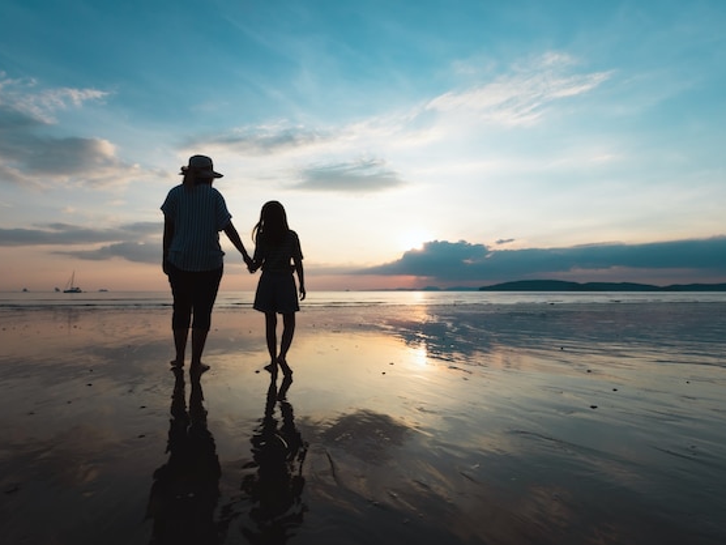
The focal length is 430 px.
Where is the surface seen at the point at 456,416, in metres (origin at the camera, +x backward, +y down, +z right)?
(-4.09, 1.37, 0.88)

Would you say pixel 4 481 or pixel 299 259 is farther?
pixel 299 259

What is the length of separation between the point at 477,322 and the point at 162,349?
12311 millimetres

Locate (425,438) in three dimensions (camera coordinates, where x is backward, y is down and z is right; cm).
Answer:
(-345, 133, 49)

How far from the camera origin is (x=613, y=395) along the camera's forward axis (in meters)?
5.03

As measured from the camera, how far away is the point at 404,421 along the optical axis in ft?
12.9

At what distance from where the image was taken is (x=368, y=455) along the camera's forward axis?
307cm

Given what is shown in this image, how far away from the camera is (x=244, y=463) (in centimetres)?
283

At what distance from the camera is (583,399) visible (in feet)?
15.8

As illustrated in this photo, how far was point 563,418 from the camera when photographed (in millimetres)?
4029

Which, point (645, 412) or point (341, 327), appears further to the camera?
point (341, 327)

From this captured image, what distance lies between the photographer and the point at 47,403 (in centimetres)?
434

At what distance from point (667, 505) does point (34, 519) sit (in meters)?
3.28

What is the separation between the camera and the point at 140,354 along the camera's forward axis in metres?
7.68

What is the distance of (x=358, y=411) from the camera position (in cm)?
428

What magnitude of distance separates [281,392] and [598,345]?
7.81m

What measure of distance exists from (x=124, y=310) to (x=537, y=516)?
25.7 metres

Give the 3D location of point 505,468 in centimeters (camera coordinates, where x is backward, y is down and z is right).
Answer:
(-285, 130, 94)

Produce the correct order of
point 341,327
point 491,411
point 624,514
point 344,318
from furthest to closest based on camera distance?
point 344,318 → point 341,327 → point 491,411 → point 624,514

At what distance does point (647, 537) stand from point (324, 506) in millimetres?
1553

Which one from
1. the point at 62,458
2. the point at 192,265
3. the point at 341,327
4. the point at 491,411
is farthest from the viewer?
the point at 341,327

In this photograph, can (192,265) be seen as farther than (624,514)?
Yes

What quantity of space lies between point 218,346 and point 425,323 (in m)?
9.21
